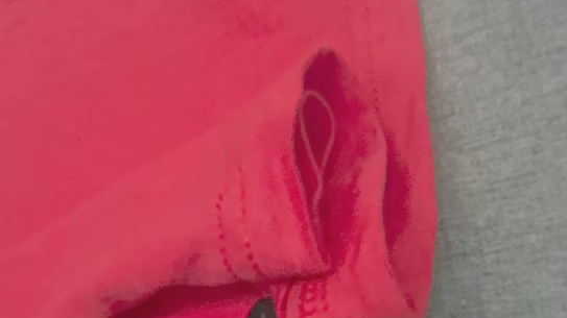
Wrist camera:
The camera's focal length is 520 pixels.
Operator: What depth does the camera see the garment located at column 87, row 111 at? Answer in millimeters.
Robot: 175mm
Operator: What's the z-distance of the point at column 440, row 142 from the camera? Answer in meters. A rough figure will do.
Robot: 0.12m
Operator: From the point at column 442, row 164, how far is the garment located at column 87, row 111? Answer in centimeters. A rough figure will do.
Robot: 12cm
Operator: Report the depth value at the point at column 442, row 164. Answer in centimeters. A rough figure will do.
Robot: 12cm
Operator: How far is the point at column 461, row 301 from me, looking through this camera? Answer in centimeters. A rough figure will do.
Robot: 10cm
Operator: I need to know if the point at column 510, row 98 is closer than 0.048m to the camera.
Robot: No
